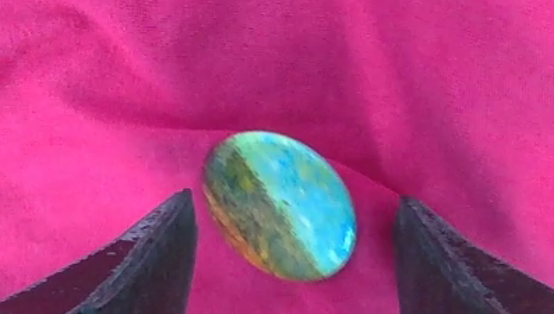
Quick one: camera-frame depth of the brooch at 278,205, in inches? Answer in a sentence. The camera is separated from the brooch at 278,205 by 5.5 in.
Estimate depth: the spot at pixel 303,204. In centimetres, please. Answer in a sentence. Seen from the camera, the spot at pixel 303,204 lies at a depth of 14.0 cm.
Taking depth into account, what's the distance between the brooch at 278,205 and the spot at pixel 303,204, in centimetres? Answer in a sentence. Taking depth into account, the brooch at 278,205 and the spot at pixel 303,204 are 0.6 cm apart.
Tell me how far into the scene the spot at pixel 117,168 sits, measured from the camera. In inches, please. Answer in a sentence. From the lens, the spot at pixel 117,168 is about 6.4 in away.
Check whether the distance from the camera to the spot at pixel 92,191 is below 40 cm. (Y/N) Y.
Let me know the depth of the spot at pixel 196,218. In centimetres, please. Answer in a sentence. From the lens, the spot at pixel 196,218 is about 15.7 cm away.
